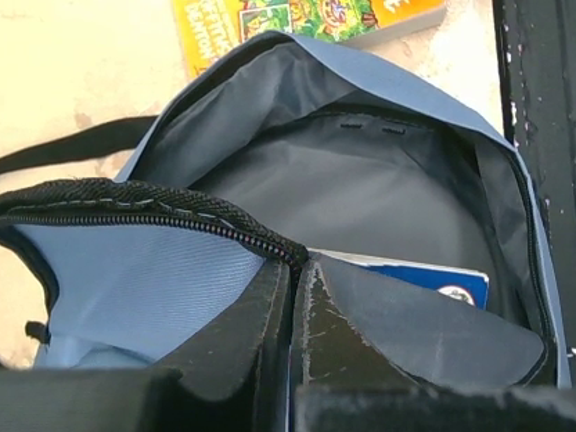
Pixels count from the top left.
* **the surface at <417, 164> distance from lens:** 14.9 in
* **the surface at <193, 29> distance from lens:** 16.1 in
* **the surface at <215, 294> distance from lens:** 6.1 in
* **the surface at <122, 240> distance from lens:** 6.3 in
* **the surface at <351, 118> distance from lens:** 15.0 in
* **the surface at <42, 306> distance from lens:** 17.0 in
